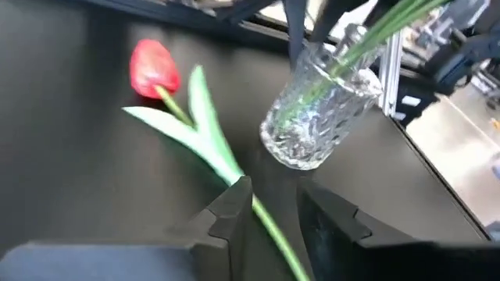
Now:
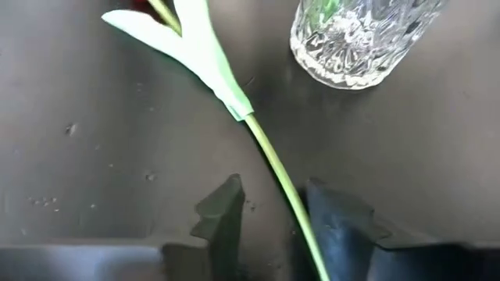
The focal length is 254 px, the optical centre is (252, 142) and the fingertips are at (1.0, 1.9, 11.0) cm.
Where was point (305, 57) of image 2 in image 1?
[272, 145]
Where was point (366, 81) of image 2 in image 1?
[310, 165]
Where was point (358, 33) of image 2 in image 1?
[307, 136]
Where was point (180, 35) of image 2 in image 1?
[196, 131]
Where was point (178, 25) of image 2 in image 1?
[192, 124]
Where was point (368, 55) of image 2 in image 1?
[312, 149]
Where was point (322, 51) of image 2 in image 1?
[284, 143]
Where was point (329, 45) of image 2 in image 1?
[289, 140]
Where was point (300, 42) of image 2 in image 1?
[269, 135]
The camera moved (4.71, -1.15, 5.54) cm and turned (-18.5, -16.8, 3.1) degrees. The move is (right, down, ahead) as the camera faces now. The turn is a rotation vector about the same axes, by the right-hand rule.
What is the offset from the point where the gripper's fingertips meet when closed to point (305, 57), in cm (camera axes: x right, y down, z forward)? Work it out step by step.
In image 1: (272, 145)
Lens distortion: small
Without the rotation = (272, 145) rotated by (18.5, 16.8, -3.1) degrees = (353, 53)
Shift in x = 353 - 305 = 48 px
Pixels from centre = 353 - 252 = 101 px
Depth = (focal length * move right - pixels from centre * move ahead) / shift = (254 * 4.71 - 101 * 5.54) / 48 = (1196.34 - 559.54) / 48 = 636.8 / 48 = 13.3 cm
Right of the camera = (x - centre x) * depth / focal length = (305 - 252) * 13.3 / 254 = 2.8 cm
Down from the camera = (y - centre y) * depth / focal length = (57 - 142) * 13.3 / 254 = -4.5 cm
From the fingertips = (right, down, depth) - fingertips = (2.8, -4.5, 13.3) - (1.0, 1.9, 11.0) = (1.8, -6.4, 2.3) cm
Between the fingers? no
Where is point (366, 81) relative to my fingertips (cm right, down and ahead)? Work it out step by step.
In image 1: (310, 165)
Lens distortion: small
Without the rotation = (310, 165) rotated by (18.5, 16.8, -3.1) degrees = (399, 73)
Shift in x = 399 - 366 = 33 px
Pixels from centre = 399 - 252 = 147 px
Depth = (focal length * move right - pixels from centre * move ahead) / shift = (254 * 4.71 - 147 * 5.54) / 33 = (1196.34 - 814.38) / 33 = 381.96 / 33 = 11.6 cm
Right of the camera = (x - centre x) * depth / focal length = (366 - 252) * 11.6 / 254 = 5.2 cm
Down from the camera = (y - centre y) * depth / focal length = (81 - 142) * 11.6 / 254 = -2.8 cm
From the fingertips = (right, down, depth) - fingertips = (5.2, -2.8, 11.6) - (1.0, 1.9, 11.0) = (4.2, -4.7, 0.6) cm
Between the fingers? no
